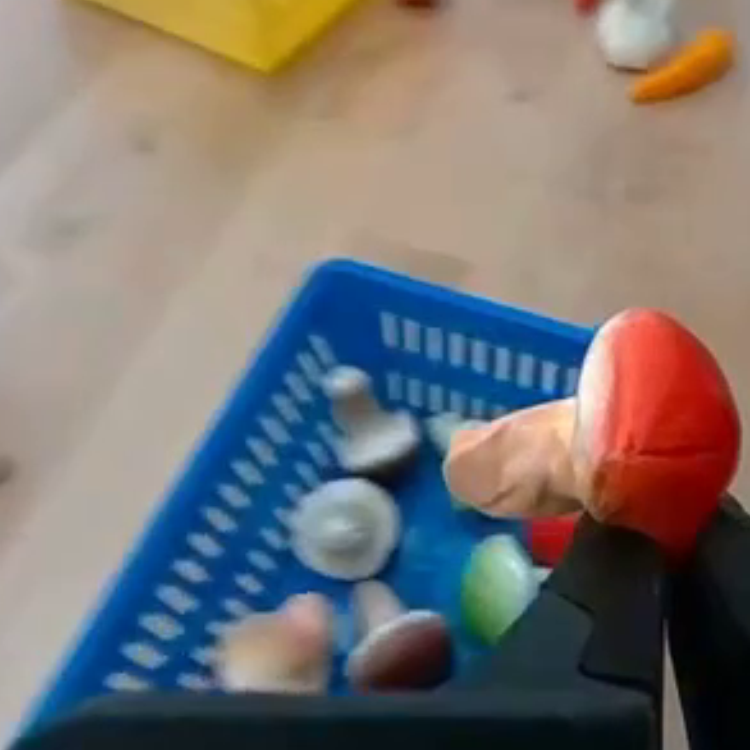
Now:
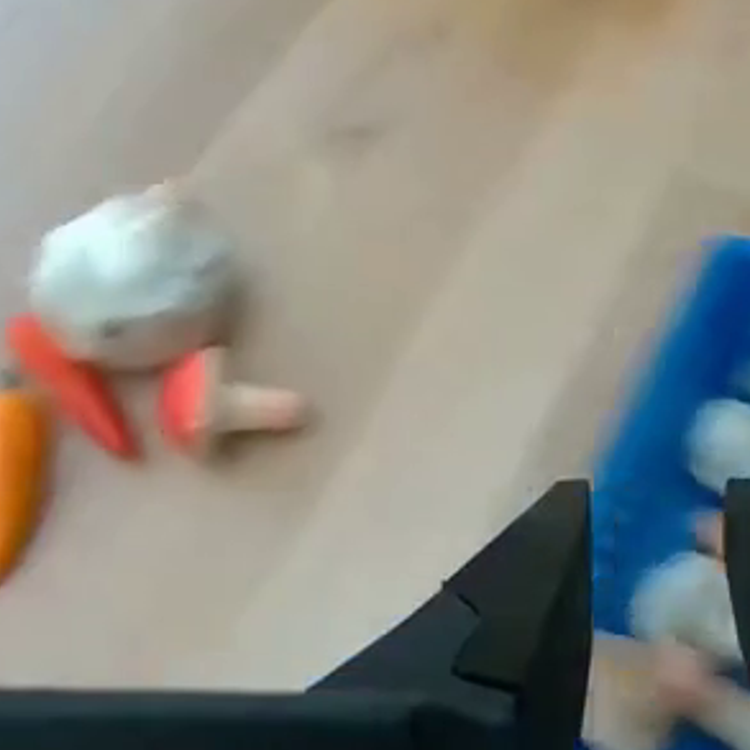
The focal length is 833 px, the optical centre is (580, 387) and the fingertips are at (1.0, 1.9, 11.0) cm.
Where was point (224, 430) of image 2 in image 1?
out of view
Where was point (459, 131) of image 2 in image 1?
[163, 219]
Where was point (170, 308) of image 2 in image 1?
out of view
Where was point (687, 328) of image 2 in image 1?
[278, 331]
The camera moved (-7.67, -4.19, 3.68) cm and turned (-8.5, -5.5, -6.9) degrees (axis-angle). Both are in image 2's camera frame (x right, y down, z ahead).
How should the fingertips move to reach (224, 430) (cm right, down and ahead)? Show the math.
Match in image 1: out of view, so can't triangulate
Depth ≈ 21.9 cm
Right of the camera = (x − centre x) × depth ÷ focal length = (224 − 580) × 21.9 ÷ 833 = -9.4 cm
Down from the camera = (y − centre y) × depth ÷ focal length = (430 − 387) × 21.9 ÷ 833 = 1.1 cm
Offset = (right, down, depth) − fingertips = (-9.4, 1.1, 21.9) − (1.0, 1.9, 11.0) = (-10.4, -0.8, 10.9) cm
Would closing now pinch that exact spot? no
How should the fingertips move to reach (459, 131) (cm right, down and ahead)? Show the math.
Match in image 1: (163, 219)
Lens distortion: small
With the camera's turn undone = (163, 219) rotated by (8.5, 5.5, 6.9) degrees = (273, 50)
Parallax in x = 273 − 459 = -186 px
Pixels from centre = 273 − 580 = -307 px
Depth = (focal length × move right − pixels from centre × move ahead) ÷ parallax = (833 × (-7.67) − (-307) × 3.68) ÷ (-186) = (-6389.11 − (-1129.76)) ÷ (-186) = -5259.35 ÷ (-186) = 28.3 cm
Right of the camera = (x − centre x) × depth ÷ focal length = (459 − 580) × 28.3 ÷ 833 = -4.1 cm
Down from the camera = (y − centre y) × depth ÷ focal length = (131 − 387) × 28.3 ÷ 833 = -8.7 cm
Offset = (right, down, depth) − fingertips = (-4.1, -8.7, 28.3) − (1.0, 1.9, 11.0) = (-5.1, -10.6, 17.3) cm
Would closing now pinch that exact spot? no
